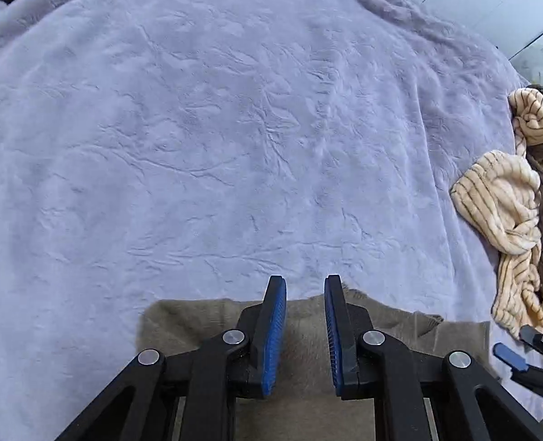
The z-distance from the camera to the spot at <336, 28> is 35.8 cm.
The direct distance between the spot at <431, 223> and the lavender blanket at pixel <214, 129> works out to 26.8 cm.
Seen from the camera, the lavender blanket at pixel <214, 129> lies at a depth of 21.9 cm.
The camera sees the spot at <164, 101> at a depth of 20.7 cm.
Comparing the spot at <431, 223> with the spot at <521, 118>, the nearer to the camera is the spot at <431, 223>.
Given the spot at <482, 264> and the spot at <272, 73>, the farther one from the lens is the spot at <482, 264>.
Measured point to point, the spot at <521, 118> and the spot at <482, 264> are 32.7 cm apart.
